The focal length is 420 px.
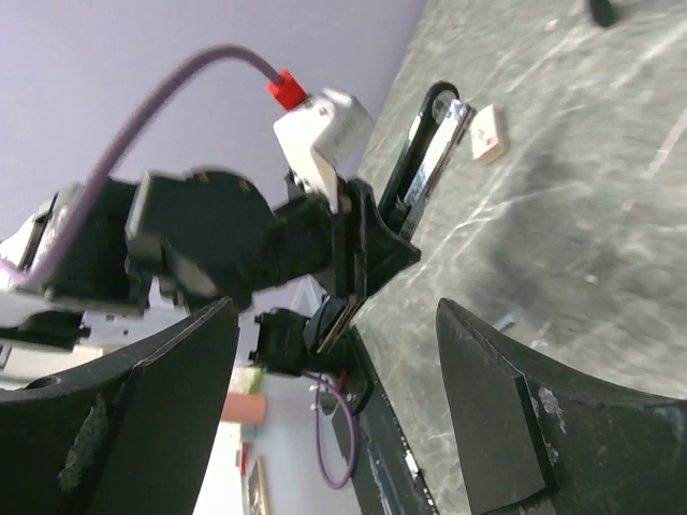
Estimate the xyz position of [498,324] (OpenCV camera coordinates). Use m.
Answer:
(0.132, 0.062, 0.377)

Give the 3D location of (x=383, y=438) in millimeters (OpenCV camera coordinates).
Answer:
(38, 216, 495)

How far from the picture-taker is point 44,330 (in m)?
0.420

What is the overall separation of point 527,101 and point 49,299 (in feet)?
1.385

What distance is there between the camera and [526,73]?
41.9 cm

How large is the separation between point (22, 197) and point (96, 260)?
0.601m

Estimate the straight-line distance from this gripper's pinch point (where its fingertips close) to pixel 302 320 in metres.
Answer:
0.445

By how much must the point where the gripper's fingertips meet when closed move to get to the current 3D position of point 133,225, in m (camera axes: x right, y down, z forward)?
(-0.096, -0.032, 0.046)

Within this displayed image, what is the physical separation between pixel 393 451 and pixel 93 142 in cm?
64.9

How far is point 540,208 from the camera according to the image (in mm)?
364

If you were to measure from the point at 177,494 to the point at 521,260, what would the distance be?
1.106 feet

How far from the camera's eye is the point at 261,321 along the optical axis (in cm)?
55.1

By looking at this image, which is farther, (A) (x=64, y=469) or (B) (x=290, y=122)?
(B) (x=290, y=122)

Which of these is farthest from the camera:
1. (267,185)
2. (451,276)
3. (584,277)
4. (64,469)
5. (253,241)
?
(267,185)

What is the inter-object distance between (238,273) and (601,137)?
293 millimetres

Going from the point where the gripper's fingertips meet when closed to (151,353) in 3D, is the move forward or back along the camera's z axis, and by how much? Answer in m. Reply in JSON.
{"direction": "back", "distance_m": 0.057}

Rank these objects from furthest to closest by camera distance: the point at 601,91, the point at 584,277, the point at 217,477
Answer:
1. the point at 217,477
2. the point at 601,91
3. the point at 584,277

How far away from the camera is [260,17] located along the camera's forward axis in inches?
25.82

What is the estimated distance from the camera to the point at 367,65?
0.726 meters

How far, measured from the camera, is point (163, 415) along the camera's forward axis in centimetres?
9.1

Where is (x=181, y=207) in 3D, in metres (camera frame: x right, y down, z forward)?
(-0.083, -0.023, 0.205)

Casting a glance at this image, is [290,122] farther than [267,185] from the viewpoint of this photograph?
No

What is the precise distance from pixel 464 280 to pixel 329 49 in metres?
0.481

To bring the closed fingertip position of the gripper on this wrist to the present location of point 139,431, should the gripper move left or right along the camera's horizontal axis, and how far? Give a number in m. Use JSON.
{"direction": "left", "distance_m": 0.036}

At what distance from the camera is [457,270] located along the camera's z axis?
447 millimetres

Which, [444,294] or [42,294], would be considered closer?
[42,294]

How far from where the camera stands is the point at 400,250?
0.359 meters
